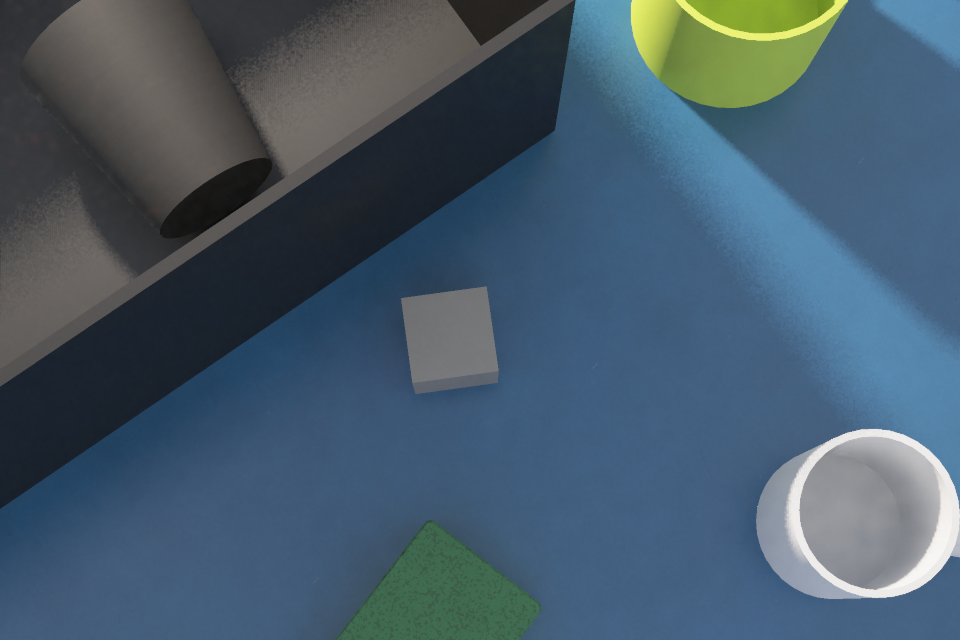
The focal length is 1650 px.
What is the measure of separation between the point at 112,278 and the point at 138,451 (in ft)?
0.26

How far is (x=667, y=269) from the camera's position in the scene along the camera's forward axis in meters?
0.76

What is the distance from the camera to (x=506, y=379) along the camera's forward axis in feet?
2.48

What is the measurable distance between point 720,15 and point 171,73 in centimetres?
26.0

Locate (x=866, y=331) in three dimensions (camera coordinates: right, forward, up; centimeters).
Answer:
(17.7, 75.9, -0.5)

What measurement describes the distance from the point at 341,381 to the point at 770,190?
21.8 cm

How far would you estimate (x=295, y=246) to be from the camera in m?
0.67

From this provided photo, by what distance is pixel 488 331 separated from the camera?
72.0 cm

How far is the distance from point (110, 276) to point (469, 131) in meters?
0.19

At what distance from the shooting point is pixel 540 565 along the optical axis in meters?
0.74

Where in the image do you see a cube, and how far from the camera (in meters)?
[450, 340], 0.720 meters

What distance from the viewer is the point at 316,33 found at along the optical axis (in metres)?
0.78

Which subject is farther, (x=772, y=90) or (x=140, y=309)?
(x=772, y=90)

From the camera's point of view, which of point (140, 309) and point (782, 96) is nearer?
point (140, 309)

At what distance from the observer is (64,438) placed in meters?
0.70

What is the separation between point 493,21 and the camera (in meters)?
0.72

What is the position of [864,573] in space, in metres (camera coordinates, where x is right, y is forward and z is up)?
(0.171, 0.736, -0.113)

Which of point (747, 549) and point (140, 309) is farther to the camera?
point (747, 549)
